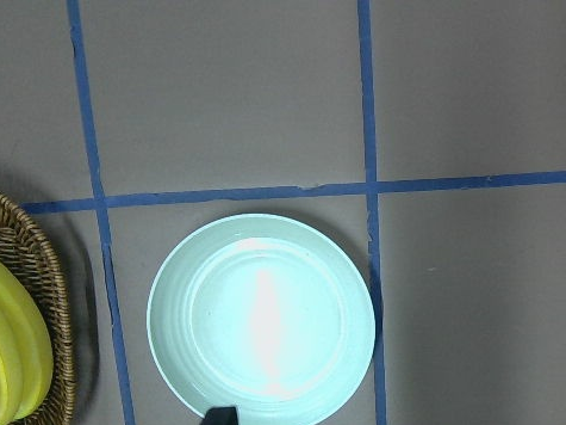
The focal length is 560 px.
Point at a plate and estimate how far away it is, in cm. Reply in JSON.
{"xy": [262, 315], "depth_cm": 50.1}
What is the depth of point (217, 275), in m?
0.494
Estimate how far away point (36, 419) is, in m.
0.519
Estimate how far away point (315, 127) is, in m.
0.471
